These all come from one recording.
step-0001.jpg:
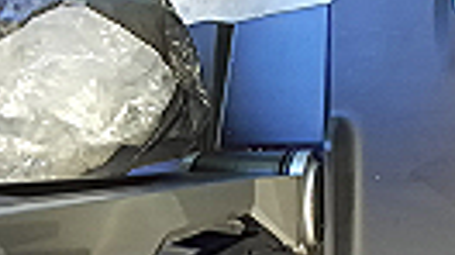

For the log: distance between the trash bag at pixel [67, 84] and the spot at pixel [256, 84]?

About 11.5 in, straight-line.

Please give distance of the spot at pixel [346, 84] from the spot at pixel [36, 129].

About 13.3 in.

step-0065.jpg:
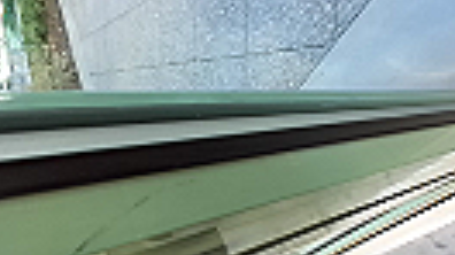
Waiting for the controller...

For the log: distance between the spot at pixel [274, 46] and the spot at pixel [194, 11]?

Just about 20.6 in.

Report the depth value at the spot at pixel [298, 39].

The camera is 46.6 in from the spot at pixel [298, 39].

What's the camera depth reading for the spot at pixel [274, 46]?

The spot at pixel [274, 46] sits about 49.9 in away.

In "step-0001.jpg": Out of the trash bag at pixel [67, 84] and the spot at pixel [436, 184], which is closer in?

Going with the trash bag at pixel [67, 84].

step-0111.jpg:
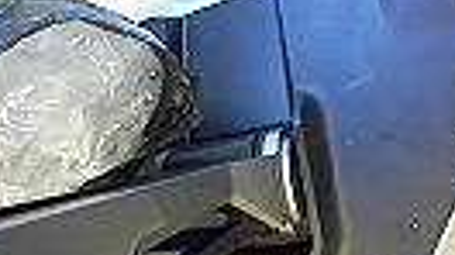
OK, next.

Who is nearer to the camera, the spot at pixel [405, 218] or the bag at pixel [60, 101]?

The bag at pixel [60, 101].

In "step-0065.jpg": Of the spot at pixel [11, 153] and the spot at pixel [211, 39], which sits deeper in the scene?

The more distant is the spot at pixel [211, 39].

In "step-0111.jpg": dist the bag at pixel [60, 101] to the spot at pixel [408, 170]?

roughly 13.7 in

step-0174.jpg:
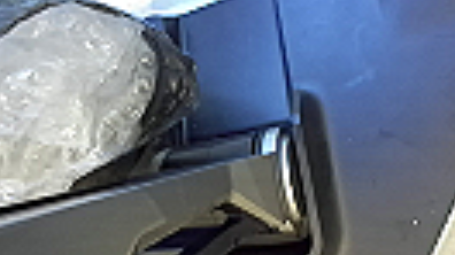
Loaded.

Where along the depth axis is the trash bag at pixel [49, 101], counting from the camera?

Looks like 8.4 in.

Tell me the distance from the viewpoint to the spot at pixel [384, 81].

I'd say 14.4 in.

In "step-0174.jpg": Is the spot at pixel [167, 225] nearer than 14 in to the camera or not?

yes

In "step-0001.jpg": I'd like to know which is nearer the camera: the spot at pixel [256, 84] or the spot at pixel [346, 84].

the spot at pixel [346, 84]

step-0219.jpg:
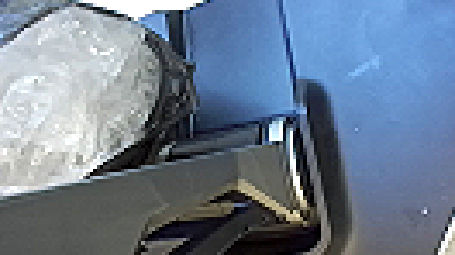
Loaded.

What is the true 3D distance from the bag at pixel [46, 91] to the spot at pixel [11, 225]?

Looks like 6.3 in.

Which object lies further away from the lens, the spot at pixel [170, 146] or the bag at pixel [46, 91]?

That would be the spot at pixel [170, 146].

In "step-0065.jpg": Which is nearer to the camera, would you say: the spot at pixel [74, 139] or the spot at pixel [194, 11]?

The spot at pixel [74, 139], it seems.

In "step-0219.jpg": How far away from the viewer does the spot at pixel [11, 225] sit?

4.2 in.

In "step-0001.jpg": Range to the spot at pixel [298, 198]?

The camera is 12.5 in from the spot at pixel [298, 198].

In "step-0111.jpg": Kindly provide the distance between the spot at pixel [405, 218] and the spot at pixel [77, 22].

That's roughly 14.4 in.

